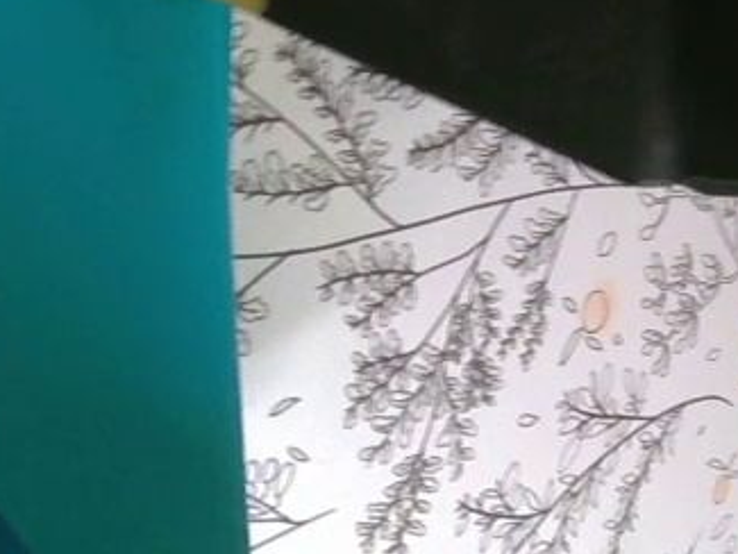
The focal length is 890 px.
Are the camera and the spot at (348, 309) separated by more than 8.8 inches? no
Can you see the blue paper? yes
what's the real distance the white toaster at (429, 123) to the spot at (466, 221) This image doesn't seem to have a white toaster in it.
